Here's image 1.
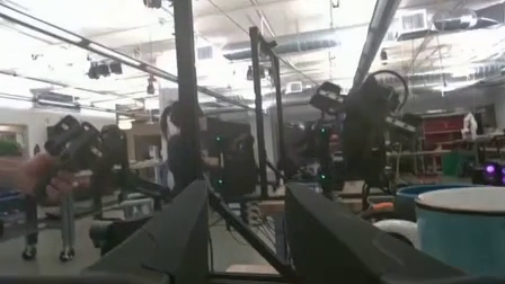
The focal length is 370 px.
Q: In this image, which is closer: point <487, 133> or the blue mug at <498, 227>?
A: The blue mug at <498, 227>.
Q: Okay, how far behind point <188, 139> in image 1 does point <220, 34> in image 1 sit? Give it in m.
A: 4.17 m.
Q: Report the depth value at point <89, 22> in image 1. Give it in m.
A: 3.93 m.
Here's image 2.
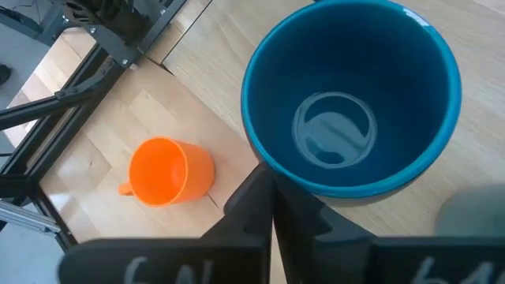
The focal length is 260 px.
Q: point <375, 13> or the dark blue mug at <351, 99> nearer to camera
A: Point <375, 13>.
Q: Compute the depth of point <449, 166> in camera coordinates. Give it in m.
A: 0.18 m.
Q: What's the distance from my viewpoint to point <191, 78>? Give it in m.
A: 0.26 m.
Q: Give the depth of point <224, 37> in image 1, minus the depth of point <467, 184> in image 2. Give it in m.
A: 4.85 m.
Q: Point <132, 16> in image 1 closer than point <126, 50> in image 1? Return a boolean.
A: True
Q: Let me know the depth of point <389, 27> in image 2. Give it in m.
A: 0.11 m.
